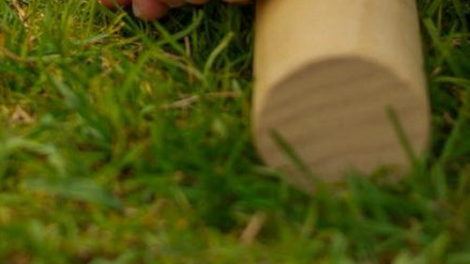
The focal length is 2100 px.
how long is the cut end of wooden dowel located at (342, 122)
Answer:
Maybe 4.3 cm.
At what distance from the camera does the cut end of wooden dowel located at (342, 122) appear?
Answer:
The camera is 51.7 cm from the cut end of wooden dowel located at (342, 122).
